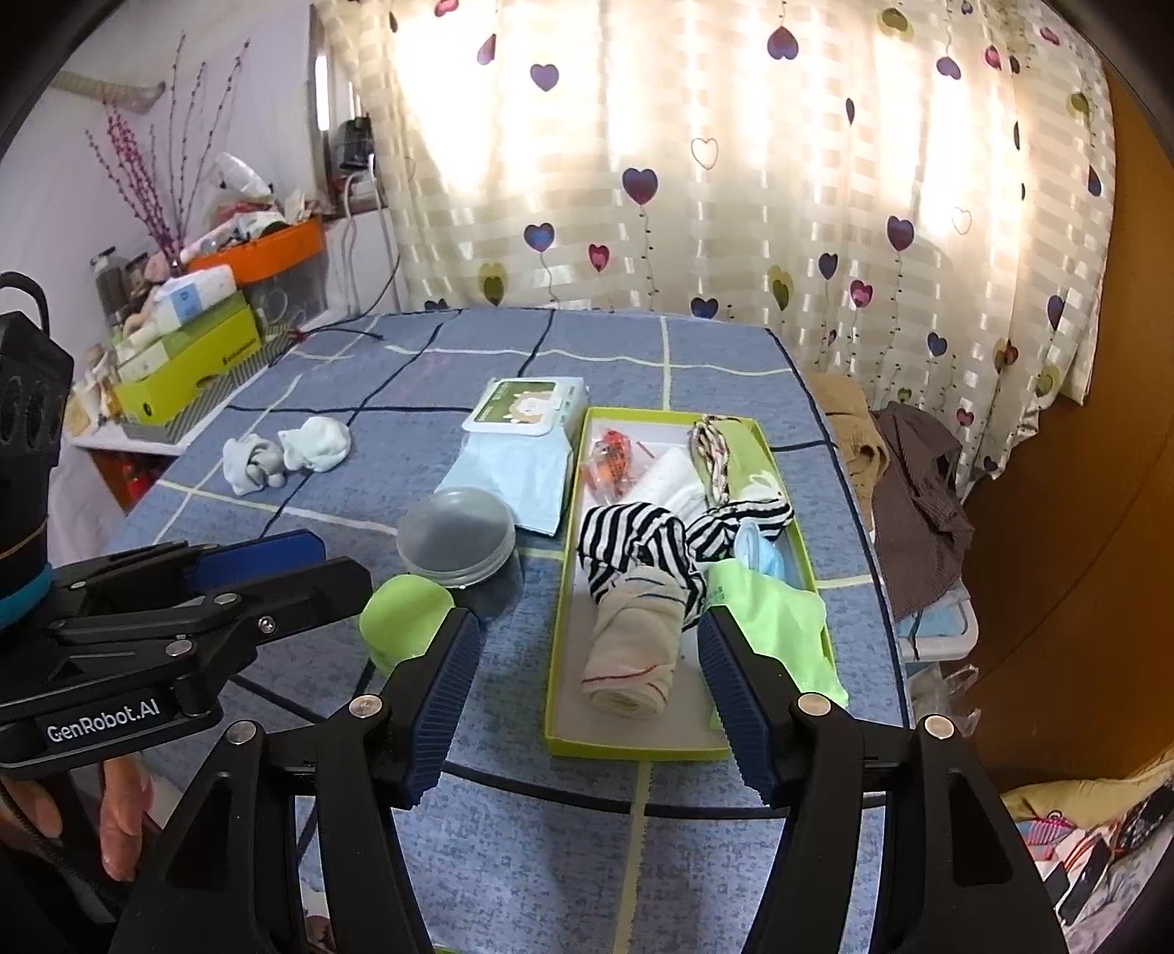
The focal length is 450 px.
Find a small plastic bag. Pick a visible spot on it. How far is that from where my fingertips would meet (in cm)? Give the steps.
Where the fingertips would meet: at (589, 623), depth ≈ 12.9 cm
Small plastic bag: at (613, 465), depth ≈ 33.1 cm
Forward = object depth - fingertip depth = 33.1 - 12.9 = 20.2 cm
Right of the fingertips ≈ 1.9 cm
Down from the fingertips ≈ -6.1 cm
Distance = √(forward² + right² + down²) = √(20.2² + 1.9² + (-6.1)²) = 21.2 cm
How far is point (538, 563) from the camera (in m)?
0.306
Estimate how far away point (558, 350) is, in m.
0.555
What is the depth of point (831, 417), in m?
0.574
